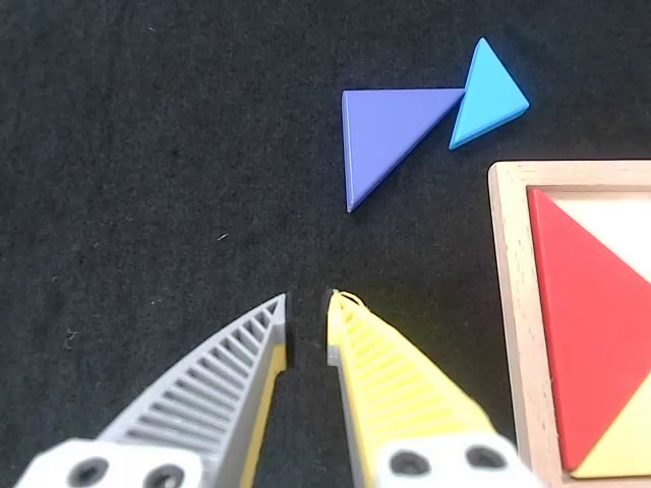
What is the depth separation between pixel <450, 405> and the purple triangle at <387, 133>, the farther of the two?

Around 90 millimetres deeper.

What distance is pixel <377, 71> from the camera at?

It's roughly 188 millimetres from the lens.

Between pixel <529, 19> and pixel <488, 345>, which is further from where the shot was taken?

I'd go with pixel <529, 19>.

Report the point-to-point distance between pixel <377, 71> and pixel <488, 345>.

Around 114 millimetres, point to point.

